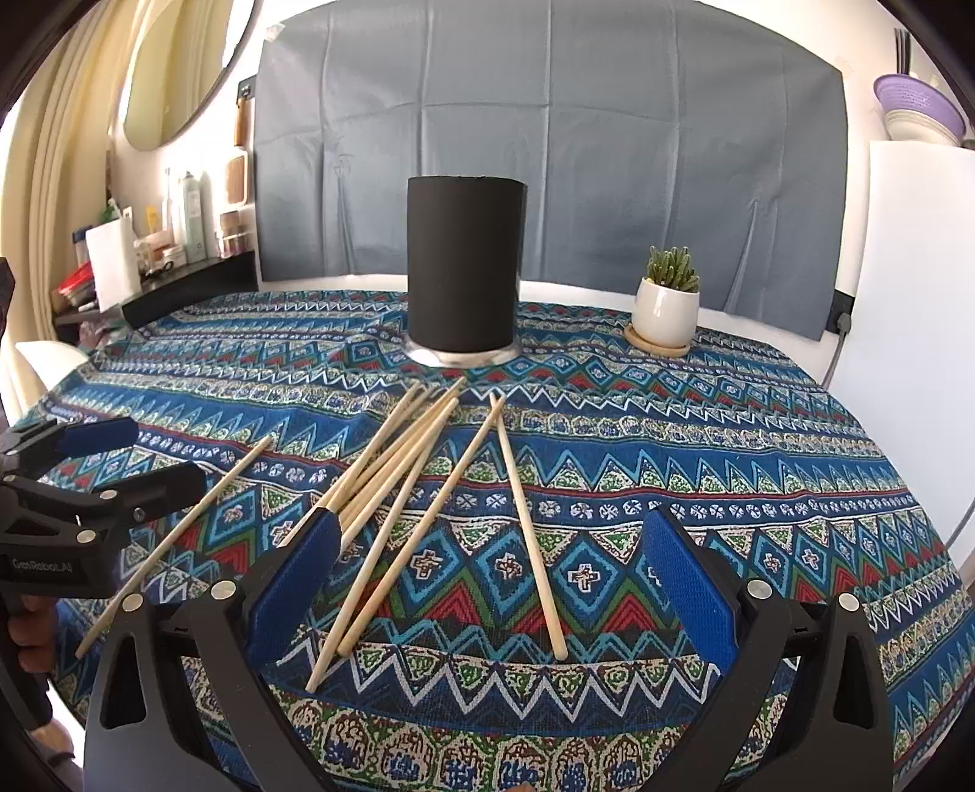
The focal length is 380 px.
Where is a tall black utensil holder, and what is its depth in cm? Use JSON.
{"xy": [465, 226], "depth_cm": 27.2}
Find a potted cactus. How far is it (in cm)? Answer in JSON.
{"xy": [668, 298], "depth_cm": 35.6}
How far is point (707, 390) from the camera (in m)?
0.317
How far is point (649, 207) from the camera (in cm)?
49.7
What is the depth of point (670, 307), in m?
0.360
